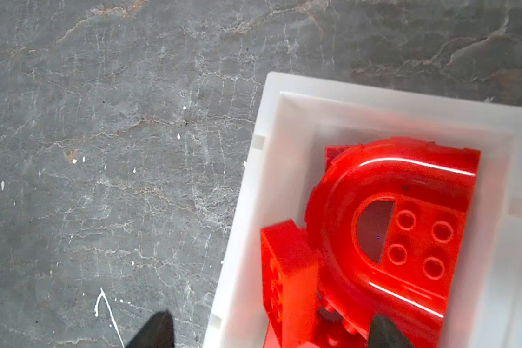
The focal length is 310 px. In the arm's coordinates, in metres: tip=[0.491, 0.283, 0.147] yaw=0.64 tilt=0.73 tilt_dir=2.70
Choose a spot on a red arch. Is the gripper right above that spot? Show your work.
Red arch: at (389, 180)
Going straight down, the gripper lands at: (322, 277)
Error right in the picture ≈ 0.035 m
Error up in the picture ≈ 0.045 m
Picture right, in the arm's axes = (cos(yaw), sin(yaw)) = (cos(0.64), sin(0.64)) = (0.802, 0.597)
Picture up, in the arm's axes = (-sin(yaw), cos(yaw)) = (-0.597, 0.802)
Move = error right * picture right + error up * picture up = 0.035 * (0.802, 0.597) + 0.045 * (-0.597, 0.802) = (0.001, 0.057) m
New position = tip + move = (0.491, 0.283) + (0.001, 0.057) = (0.492, 0.340) m
Distance to move = sqrt(0.001^2 + 0.057^2) = 0.057 m
Lined up (within 0.02 m)? 0.057 >= 0.02, so no
